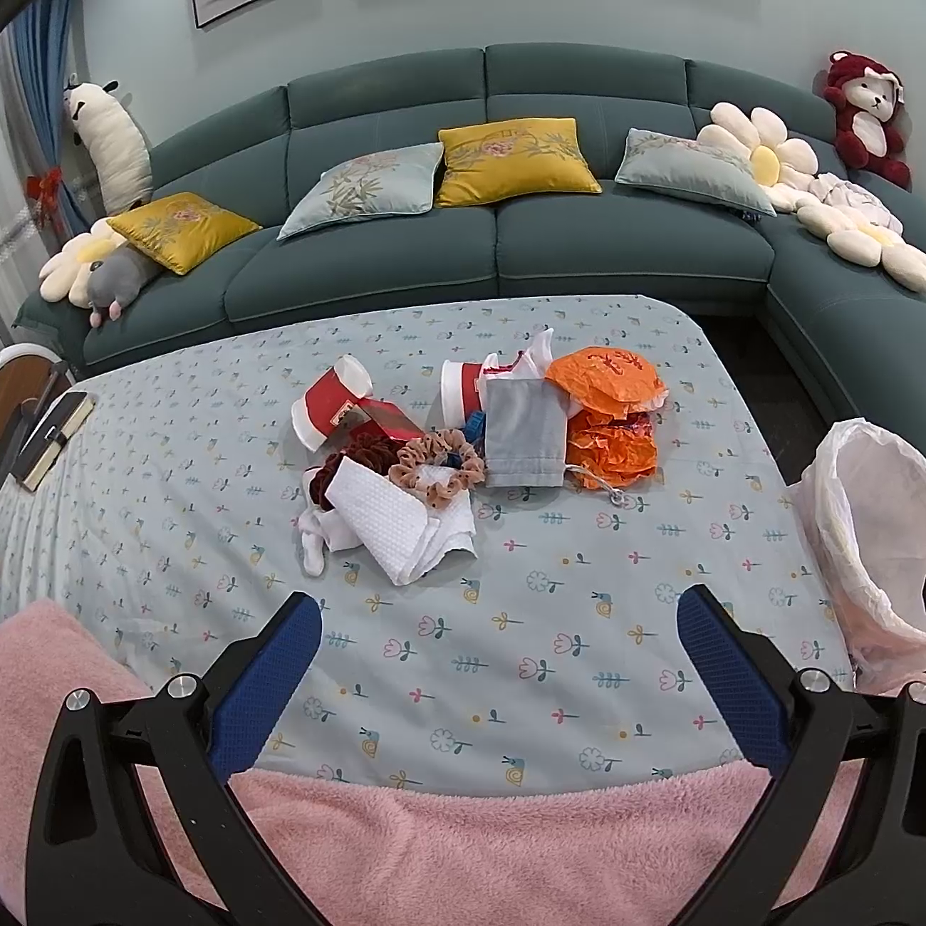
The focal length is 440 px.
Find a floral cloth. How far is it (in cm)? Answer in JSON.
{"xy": [566, 642], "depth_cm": 28.5}
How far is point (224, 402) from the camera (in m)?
0.49
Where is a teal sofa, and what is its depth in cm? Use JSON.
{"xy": [566, 250], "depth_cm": 87.7}
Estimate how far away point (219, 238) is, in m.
1.06
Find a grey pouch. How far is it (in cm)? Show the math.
Location: (521, 434)
Edge pixels: (525, 380), (525, 486)
Size in pixels = 486 - 380 = 106 px
Real size: about 9.1 cm
Distance = focal length * real size / size in pixels = 440 * 9.1 / 106 = 37.8 cm
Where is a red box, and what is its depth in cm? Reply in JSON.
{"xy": [388, 421], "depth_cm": 39.4}
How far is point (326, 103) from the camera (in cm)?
104.9
